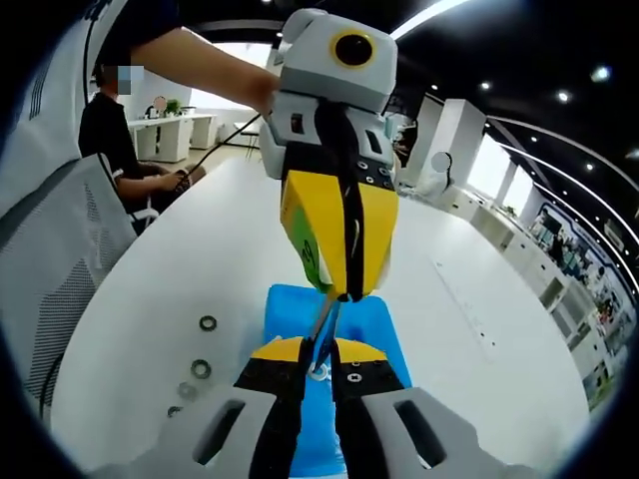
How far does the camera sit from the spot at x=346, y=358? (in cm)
8 cm
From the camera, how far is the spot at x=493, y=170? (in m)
3.55 m
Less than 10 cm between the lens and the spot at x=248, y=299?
nope
